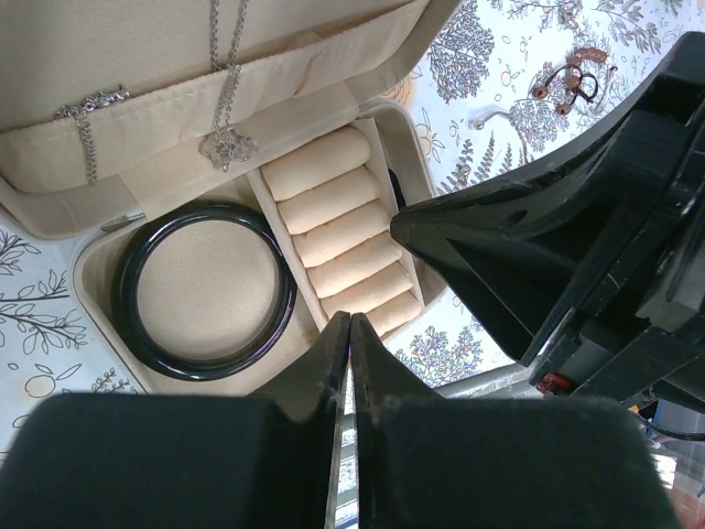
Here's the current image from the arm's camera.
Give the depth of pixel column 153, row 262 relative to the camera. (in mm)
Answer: 167 mm
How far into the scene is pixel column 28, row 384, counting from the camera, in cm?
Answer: 15.6 cm
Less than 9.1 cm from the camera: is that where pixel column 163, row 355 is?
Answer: no
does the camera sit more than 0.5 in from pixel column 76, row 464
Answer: yes
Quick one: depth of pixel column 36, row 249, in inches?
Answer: 5.9 in
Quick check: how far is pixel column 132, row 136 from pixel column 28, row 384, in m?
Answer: 0.103 m
